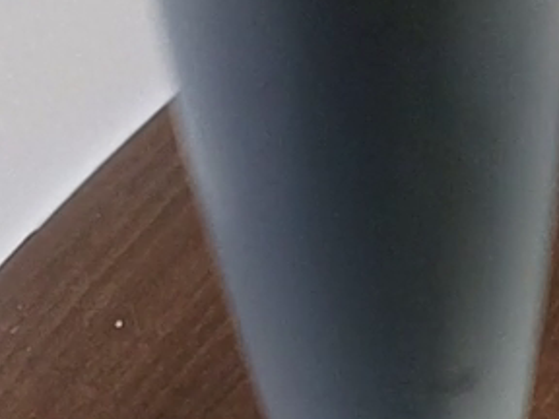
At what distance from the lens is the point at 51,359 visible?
12.81 inches

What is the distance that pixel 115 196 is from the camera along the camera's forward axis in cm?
41.1

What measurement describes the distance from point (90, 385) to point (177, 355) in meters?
0.05

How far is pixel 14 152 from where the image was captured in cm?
42.2

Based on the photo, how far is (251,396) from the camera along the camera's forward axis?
0.854 feet

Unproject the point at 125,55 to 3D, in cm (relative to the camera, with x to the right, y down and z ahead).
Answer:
(-11.5, -11.2, 46.7)

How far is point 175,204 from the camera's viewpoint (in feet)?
1.24

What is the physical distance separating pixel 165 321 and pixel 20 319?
0.11 meters

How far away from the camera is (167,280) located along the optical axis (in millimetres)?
332

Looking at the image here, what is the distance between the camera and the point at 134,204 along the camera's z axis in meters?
0.40

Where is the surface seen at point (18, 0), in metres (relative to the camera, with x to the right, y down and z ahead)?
(-0.178, -0.138, 0.404)

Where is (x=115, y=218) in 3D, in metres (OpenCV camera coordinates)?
(-0.100, 0.005, 0.393)

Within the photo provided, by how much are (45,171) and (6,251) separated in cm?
6.0

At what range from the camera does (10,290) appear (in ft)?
1.27

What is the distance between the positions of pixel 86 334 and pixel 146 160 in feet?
0.45

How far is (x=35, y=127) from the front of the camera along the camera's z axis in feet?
1.41
